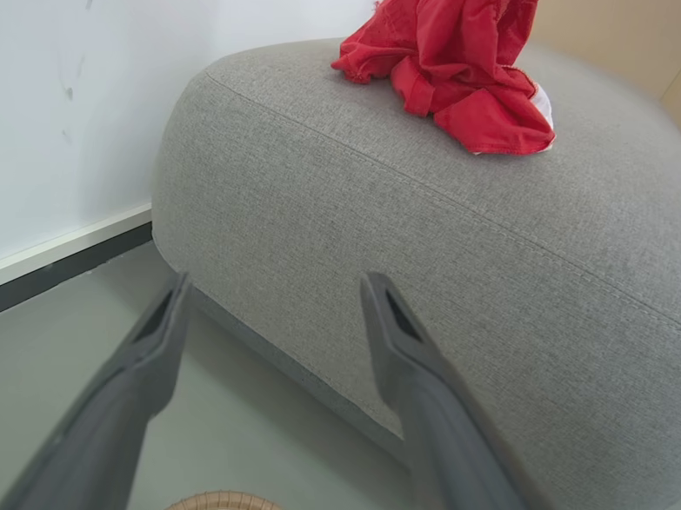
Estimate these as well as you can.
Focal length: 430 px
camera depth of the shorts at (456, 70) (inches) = 13.3
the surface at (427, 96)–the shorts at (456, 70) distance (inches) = 1.0
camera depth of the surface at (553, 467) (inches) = 13.2
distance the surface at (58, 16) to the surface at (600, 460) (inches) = 23.4
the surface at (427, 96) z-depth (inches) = 13.7
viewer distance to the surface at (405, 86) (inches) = 14.1
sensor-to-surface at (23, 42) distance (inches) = 13.6
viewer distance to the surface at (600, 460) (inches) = 12.5
